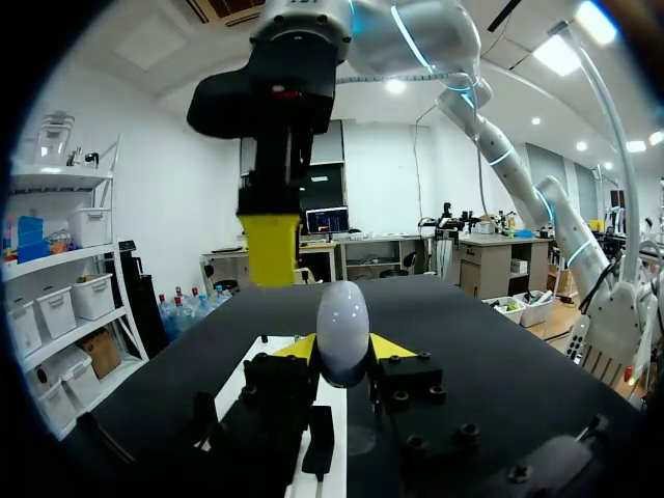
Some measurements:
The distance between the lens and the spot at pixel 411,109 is 2.40 metres.
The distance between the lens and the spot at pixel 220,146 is 2.69 metres.
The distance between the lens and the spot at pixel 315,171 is 3.04 metres.
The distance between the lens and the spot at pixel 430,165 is 2.79 metres.
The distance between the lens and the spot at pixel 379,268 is 2.55 metres.
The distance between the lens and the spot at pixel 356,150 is 2.86 metres.
